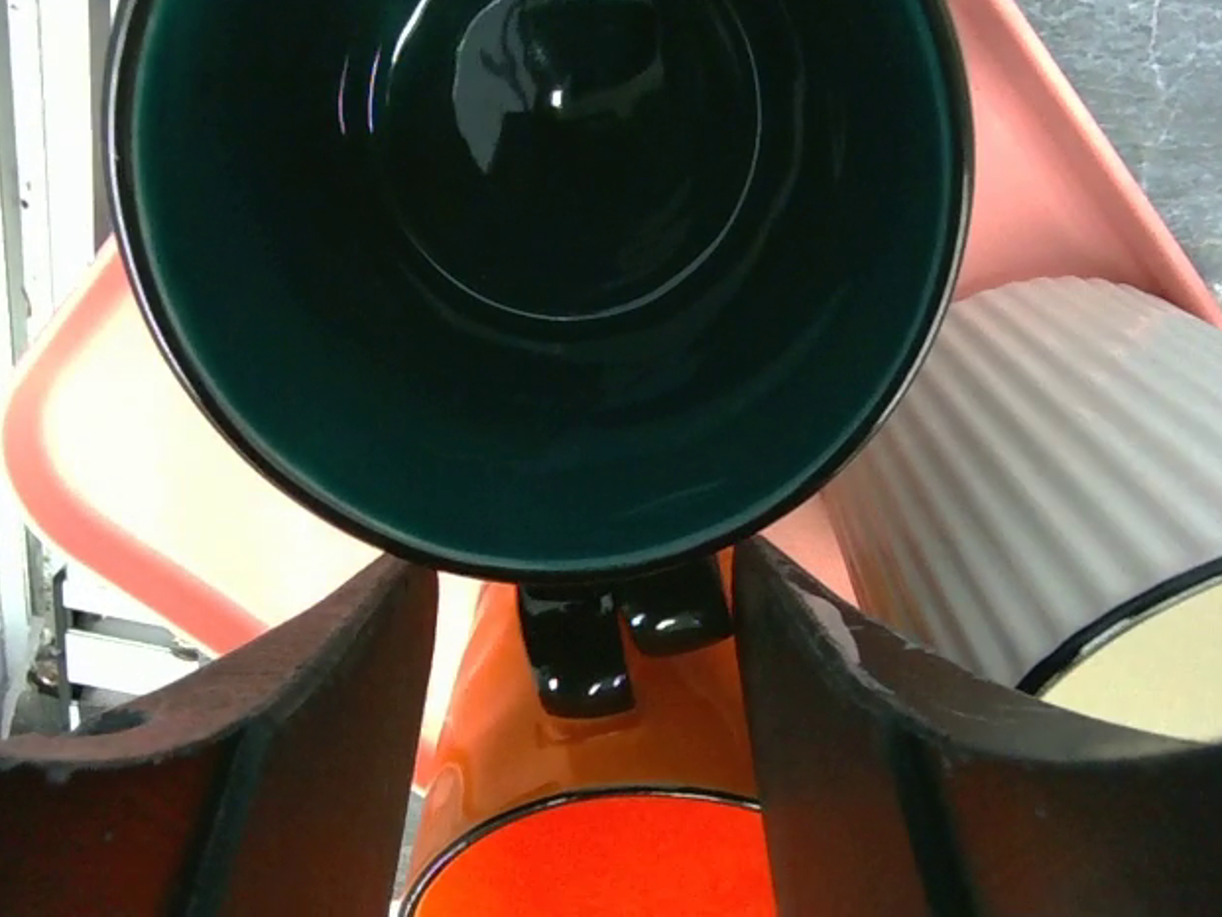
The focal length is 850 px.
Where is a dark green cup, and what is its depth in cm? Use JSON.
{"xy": [540, 217], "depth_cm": 15.5}
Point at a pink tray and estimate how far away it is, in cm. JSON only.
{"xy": [146, 502], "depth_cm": 20.2}
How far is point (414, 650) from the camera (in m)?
0.130
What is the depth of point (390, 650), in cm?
11.4
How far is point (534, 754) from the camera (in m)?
0.128
